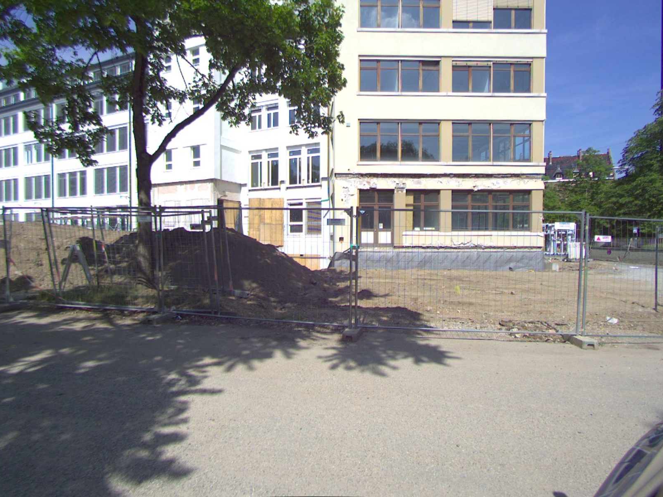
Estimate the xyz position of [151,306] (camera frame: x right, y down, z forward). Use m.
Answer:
(-3.51, 1.08, 7.91)

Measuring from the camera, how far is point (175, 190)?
33845mm

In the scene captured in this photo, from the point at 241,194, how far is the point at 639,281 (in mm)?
27678

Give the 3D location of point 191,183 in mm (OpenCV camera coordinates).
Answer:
(-11408, -5136, 33059)

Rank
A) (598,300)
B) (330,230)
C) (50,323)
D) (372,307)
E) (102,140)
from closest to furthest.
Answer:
(50,323) → (372,307) → (598,300) → (102,140) → (330,230)

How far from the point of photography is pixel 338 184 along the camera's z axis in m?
25.5

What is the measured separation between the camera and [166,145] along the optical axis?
30.3 ft

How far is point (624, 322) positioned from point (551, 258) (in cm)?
2279

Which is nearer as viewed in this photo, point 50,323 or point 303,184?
point 50,323

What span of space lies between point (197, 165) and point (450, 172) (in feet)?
64.1

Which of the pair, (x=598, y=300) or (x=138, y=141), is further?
(x=598, y=300)

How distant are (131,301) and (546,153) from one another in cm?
2644

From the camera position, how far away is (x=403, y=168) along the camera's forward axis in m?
25.6

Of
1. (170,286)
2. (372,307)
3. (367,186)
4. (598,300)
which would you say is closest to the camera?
(372,307)

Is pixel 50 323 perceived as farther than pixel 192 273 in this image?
No

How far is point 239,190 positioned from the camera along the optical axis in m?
35.1

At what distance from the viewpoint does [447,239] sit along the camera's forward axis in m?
25.9

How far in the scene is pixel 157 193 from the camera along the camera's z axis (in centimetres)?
3471

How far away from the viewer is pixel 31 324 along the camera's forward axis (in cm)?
682

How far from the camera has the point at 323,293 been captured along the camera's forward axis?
40.2ft

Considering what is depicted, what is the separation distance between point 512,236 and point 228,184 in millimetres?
21713

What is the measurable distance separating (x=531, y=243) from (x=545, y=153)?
555 cm

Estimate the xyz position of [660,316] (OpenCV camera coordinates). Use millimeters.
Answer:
(6783, 1341, 8781)
